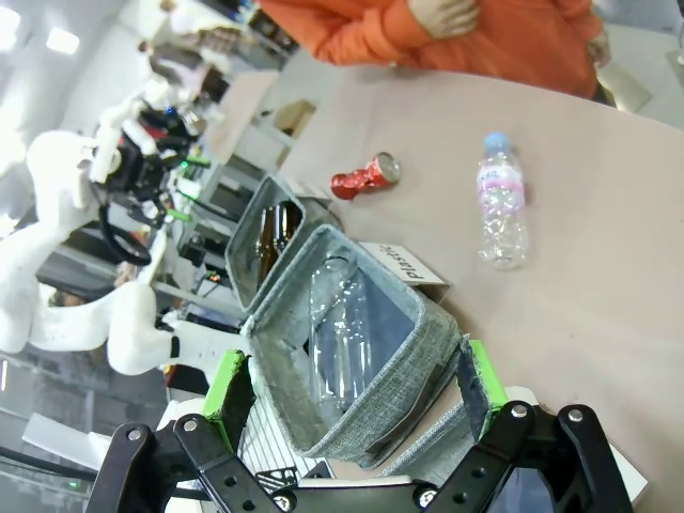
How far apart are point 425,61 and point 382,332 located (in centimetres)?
50.7

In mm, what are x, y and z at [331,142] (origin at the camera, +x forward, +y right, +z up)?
(836, -24, 270)

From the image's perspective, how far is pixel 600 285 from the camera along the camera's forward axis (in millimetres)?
320

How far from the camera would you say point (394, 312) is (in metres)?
0.512

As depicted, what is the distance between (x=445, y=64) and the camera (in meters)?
0.635

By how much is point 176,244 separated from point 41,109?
3.397 m

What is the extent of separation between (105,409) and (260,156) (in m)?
2.975

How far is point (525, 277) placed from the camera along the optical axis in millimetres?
391

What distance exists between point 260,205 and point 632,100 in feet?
4.465

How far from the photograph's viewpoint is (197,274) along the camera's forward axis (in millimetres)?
2541

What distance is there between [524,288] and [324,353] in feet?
1.048

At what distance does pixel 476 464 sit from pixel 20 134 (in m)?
5.335

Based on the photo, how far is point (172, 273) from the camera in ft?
8.034

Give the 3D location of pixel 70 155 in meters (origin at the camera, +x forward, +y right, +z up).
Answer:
(0.500, -0.440, 0.175)

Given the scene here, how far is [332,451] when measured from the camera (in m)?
0.383

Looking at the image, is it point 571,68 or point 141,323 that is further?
point 141,323

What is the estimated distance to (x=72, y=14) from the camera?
305.6cm

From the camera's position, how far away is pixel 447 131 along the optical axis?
0.567 metres

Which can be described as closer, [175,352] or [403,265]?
[403,265]

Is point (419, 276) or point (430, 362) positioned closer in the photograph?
point (430, 362)

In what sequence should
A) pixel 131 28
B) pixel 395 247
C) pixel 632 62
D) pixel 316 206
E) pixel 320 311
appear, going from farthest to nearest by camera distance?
pixel 131 28
pixel 632 62
pixel 316 206
pixel 320 311
pixel 395 247

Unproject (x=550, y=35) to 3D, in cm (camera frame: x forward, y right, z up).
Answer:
(51.8, 35.9, 39.3)

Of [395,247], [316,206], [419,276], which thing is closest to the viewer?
[419,276]
